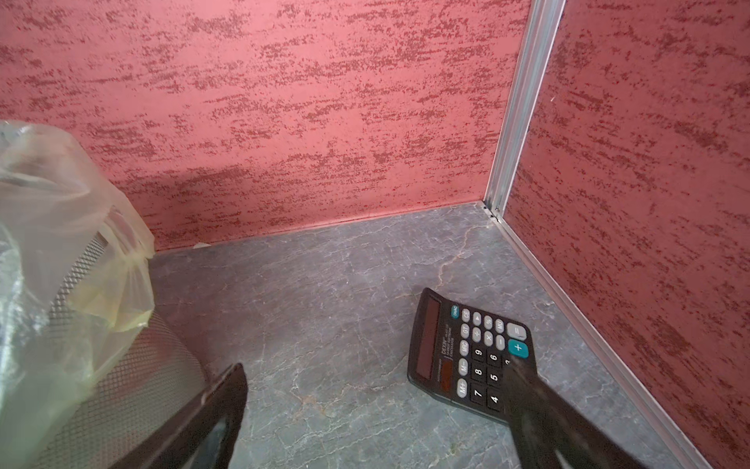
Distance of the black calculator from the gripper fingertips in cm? Approximately 26.2 cm.
